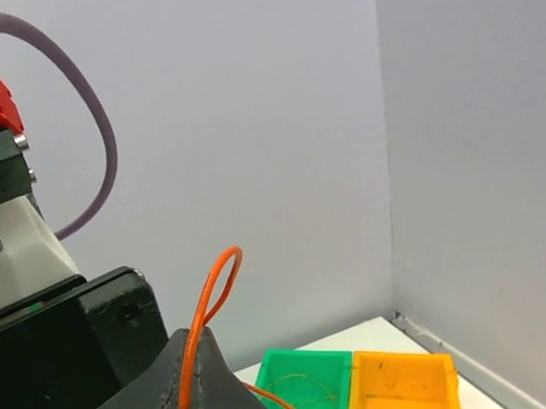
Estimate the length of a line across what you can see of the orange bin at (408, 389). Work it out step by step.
True size ~ 11.8 cm
Edges: (350, 389), (457, 398)
Apparent size = sqrt((457 - 350)**2 + (398 - 389)**2) = 107 px
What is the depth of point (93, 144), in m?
0.593
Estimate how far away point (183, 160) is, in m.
0.636
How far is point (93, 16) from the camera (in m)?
0.538
